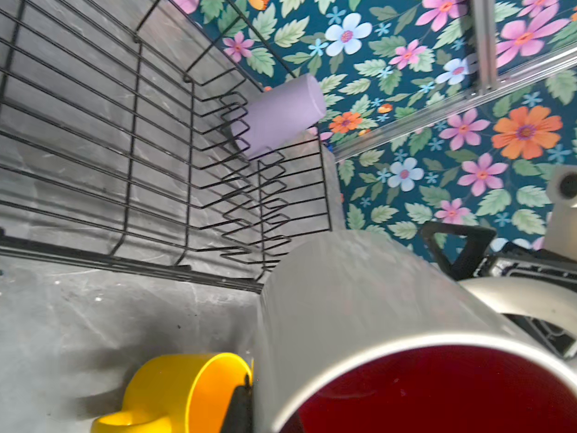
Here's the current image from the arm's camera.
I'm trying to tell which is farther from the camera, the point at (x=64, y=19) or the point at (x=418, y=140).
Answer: The point at (x=418, y=140)
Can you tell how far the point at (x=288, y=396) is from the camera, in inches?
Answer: 2.6in
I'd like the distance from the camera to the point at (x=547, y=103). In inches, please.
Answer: 29.6in
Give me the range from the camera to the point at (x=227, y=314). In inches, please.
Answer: 15.9in
